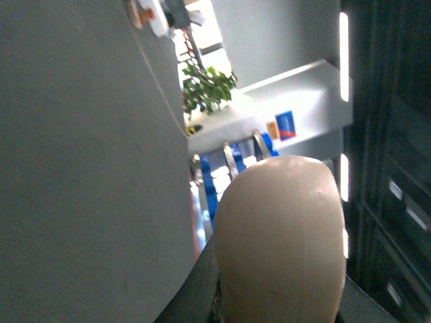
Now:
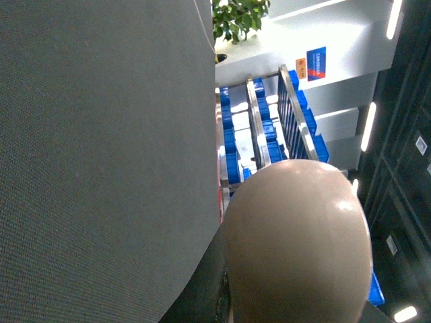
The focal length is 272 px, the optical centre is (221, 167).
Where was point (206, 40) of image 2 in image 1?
[177, 129]
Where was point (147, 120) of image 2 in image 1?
[117, 238]
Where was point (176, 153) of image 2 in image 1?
[148, 258]
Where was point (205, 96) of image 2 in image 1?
[177, 185]
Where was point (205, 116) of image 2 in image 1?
[178, 205]
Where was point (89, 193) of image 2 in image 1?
out of view
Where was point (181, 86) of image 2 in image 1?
[152, 187]
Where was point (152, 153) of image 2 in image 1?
[122, 269]
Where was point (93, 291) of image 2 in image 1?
out of view
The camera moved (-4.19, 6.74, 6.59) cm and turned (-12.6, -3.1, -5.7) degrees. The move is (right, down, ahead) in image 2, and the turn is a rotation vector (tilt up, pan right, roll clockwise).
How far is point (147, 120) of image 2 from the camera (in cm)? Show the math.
In image 1: (117, 238)
Lens distortion: small
Without the rotation = (117, 238) rotated by (12.6, 3.1, 5.7) degrees = (133, 167)
Shift in y = 167 - 120 = 47 px
Pixels from centre = 167 - 167 = 0 px
Depth = (focal length * move down - pixels from centre * move ahead) / shift = (272 * 6.74 - 0 * 6.59) / 47 = (1833.28 - 0) / 47 = 1833.28 / 47 = 39.0 cm
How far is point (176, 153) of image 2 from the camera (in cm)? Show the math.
In image 1: (148, 258)
Lens distortion: small
Without the rotation = (148, 258) rotated by (12.6, 3.1, 5.7) degrees = (161, 188)
Shift in y = 188 - 153 = 35 px
Pixels from centre = 188 - 167 = 21 px
Depth = (focal length * move down - pixels from centre * move ahead) / shift = (272 * 6.74 - 21 * 6.59) / 35 = (1833.28 - 138.39) / 35 = 1694.89 / 35 = 48.4 cm
